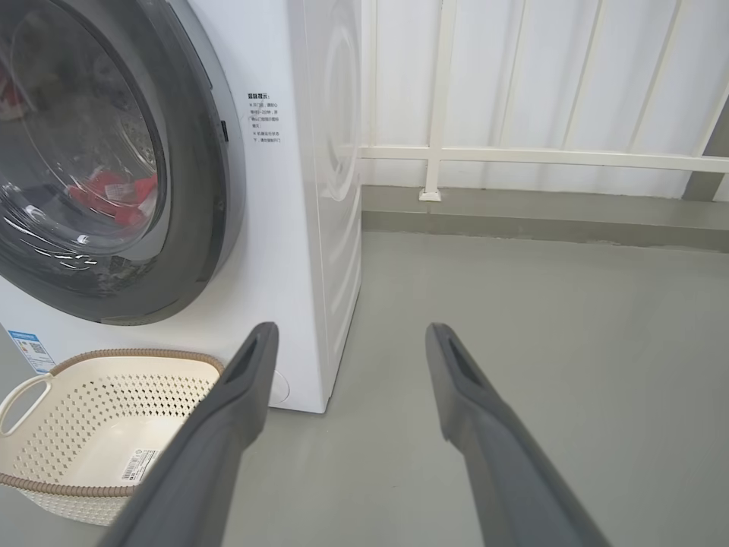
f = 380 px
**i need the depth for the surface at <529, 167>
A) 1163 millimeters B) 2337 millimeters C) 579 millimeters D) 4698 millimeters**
A) 1163 millimeters

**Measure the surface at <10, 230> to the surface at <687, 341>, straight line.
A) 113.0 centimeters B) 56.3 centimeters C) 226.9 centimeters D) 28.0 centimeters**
A) 113.0 centimeters

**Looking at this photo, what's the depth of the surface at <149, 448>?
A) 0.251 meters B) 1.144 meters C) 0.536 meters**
C) 0.536 meters

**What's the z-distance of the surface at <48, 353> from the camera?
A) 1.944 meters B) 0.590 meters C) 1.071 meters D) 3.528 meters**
B) 0.590 meters

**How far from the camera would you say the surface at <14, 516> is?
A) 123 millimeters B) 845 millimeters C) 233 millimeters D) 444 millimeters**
D) 444 millimeters

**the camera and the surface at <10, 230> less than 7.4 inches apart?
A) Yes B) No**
B) No

